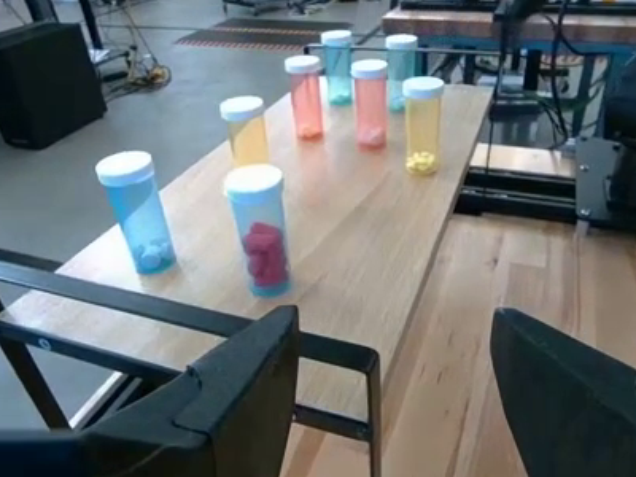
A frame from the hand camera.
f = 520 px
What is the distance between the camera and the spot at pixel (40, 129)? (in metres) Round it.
Estimated at 2.82m.

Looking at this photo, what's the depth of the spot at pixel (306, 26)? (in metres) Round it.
Maybe 4.67m.

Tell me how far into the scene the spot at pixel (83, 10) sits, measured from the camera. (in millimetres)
The depth is 3777mm.

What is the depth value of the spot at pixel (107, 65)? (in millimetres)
I'd estimate 3775mm.

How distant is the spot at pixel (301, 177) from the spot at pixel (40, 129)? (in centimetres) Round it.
Straight line: 290cm.

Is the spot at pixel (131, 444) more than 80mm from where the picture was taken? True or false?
False.

